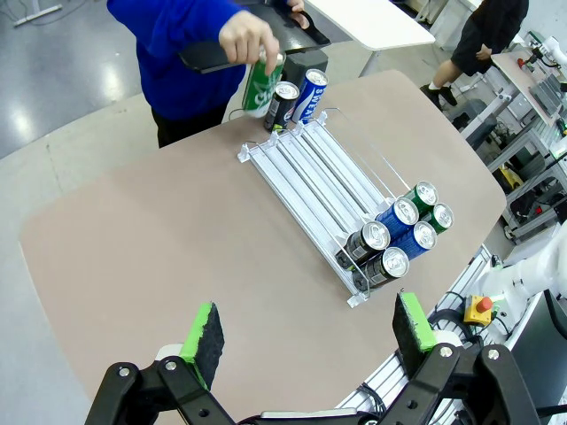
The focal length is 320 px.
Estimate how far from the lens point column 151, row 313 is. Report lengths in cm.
The depth is 48.3 centimeters.

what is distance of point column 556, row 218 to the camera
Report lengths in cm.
Estimated at 183.6 centimeters.

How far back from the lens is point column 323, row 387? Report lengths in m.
0.505 meters from the camera.

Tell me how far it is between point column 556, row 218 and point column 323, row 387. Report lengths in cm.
approx 245.9 centimeters

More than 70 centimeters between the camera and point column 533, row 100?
yes

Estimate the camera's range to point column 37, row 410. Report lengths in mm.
I'd say 885 millimeters.

